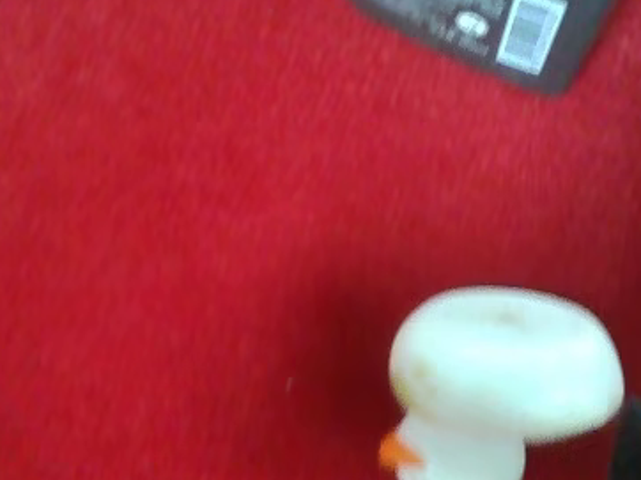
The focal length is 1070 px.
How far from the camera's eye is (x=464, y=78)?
0.897 ft

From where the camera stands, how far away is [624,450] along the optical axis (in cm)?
12.1

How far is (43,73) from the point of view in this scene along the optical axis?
0.274 m

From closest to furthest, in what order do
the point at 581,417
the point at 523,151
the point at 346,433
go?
1. the point at 581,417
2. the point at 346,433
3. the point at 523,151

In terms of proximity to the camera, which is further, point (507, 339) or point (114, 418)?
point (114, 418)

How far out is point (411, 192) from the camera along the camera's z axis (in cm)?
26.4

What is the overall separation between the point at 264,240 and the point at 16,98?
0.245 feet

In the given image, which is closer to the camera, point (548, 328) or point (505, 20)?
point (548, 328)

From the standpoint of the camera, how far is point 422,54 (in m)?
0.276

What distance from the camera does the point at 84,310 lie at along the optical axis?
0.835ft

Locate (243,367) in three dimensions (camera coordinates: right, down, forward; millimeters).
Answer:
(-18, 30, 250)

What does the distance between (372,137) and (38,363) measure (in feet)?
0.321

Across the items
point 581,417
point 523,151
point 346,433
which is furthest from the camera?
point 523,151

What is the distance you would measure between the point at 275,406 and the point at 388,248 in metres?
0.047

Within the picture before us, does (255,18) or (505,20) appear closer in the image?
(505,20)

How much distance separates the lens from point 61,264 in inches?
10.16

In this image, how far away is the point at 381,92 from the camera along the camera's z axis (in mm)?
272

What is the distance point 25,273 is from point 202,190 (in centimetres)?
4.7

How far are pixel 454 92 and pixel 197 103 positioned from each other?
0.065 meters

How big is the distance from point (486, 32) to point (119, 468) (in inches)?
5.20

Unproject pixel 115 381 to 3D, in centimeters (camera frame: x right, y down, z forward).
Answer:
(-4.8, 3.3, 24.9)

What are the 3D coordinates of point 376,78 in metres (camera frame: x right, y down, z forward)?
(0.014, -0.041, 0.273)

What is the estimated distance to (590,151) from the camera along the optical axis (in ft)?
0.876
